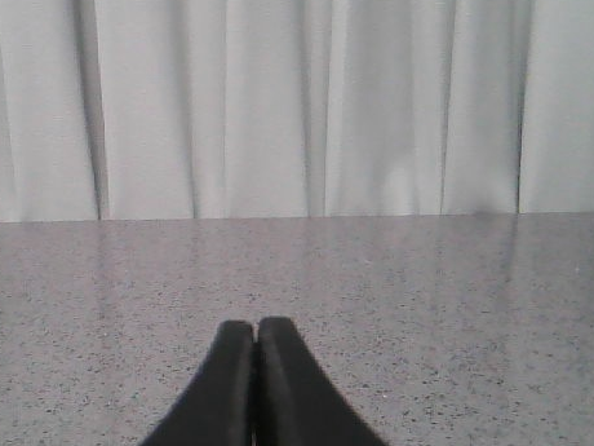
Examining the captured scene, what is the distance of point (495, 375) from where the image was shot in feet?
1.368

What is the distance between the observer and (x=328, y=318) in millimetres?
495

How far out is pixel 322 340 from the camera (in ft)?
1.511

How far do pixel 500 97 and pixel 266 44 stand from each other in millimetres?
279

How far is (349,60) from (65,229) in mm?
377

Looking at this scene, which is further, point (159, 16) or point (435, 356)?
point (159, 16)

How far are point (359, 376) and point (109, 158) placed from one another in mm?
447

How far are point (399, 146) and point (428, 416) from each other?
456 millimetres

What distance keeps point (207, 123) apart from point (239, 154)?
0.179 feet

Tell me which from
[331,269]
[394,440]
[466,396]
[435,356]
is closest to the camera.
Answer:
[394,440]

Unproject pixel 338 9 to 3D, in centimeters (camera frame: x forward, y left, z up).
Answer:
(71.1, -4.6, 23.8)

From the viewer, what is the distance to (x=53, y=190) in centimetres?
73.8

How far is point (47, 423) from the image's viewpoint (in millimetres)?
358

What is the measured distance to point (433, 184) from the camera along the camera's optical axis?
2.588 ft

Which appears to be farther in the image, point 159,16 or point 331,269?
point 159,16

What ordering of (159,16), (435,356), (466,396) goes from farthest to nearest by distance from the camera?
(159,16), (435,356), (466,396)

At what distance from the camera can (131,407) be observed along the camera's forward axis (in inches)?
14.71

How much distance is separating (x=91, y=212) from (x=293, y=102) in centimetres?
27.5

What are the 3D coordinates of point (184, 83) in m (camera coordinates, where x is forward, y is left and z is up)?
(0.733, 0.132, 0.163)

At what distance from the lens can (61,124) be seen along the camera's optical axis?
0.717 meters

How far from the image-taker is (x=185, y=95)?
0.737 metres

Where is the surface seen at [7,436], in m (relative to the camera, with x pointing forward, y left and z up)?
(0.346, 0.159, -0.117)

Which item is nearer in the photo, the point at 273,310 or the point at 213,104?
the point at 273,310
